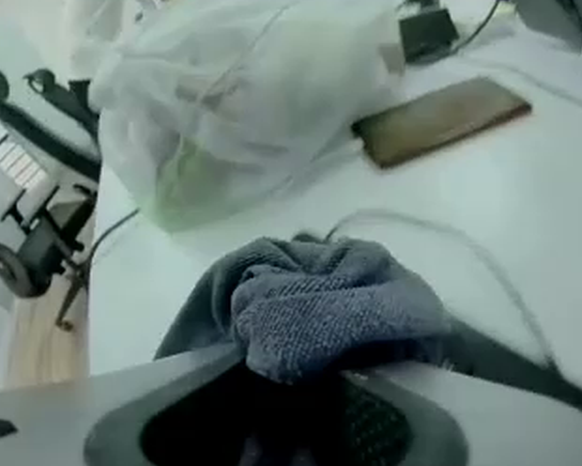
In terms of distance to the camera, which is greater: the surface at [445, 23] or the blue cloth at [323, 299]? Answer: surface at [445, 23]
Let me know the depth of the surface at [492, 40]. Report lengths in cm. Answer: 27.1
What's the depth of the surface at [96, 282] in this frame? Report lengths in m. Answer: 0.273
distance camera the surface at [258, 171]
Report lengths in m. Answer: 0.238
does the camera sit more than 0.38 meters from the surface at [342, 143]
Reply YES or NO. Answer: NO
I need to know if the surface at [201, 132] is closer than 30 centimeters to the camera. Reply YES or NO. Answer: YES
